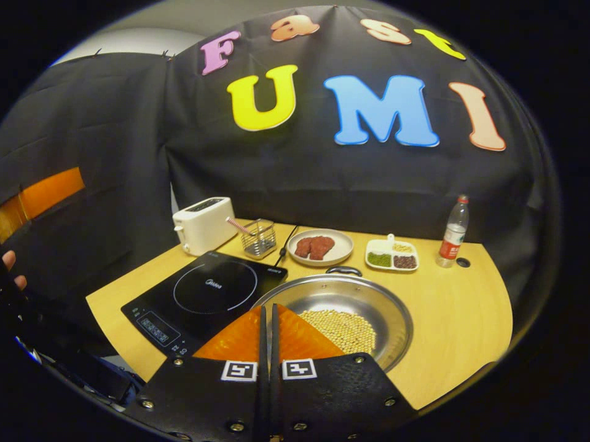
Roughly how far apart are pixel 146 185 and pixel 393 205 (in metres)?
1.240

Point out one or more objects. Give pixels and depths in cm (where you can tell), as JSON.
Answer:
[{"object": "bottle", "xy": [453, 232]}, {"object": "white toaster", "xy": [202, 224], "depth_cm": 54.6}, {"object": "black induction cooktop", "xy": [205, 293], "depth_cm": 35.2}, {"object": "steel pot", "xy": [402, 324]}, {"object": "table", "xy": [460, 307]}, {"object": "wire basket", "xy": [259, 237]}]

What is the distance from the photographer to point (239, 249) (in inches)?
24.44

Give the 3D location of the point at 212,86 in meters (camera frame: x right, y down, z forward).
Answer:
(-0.343, -0.719, 0.650)

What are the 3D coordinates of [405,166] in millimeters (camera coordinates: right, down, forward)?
(364, -197, 547)

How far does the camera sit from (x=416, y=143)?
497 mm

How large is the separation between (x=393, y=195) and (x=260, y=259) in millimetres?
494

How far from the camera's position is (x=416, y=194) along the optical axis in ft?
1.850

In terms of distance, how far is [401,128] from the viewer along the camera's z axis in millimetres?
499

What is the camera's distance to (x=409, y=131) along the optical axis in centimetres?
49.0

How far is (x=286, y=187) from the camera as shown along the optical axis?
0.750 metres

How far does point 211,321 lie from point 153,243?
3.289 ft

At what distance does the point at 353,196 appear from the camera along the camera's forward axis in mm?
664

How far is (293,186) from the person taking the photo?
0.739 meters

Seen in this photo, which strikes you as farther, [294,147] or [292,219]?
[292,219]

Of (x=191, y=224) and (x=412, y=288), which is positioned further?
(x=191, y=224)

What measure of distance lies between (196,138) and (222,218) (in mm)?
515
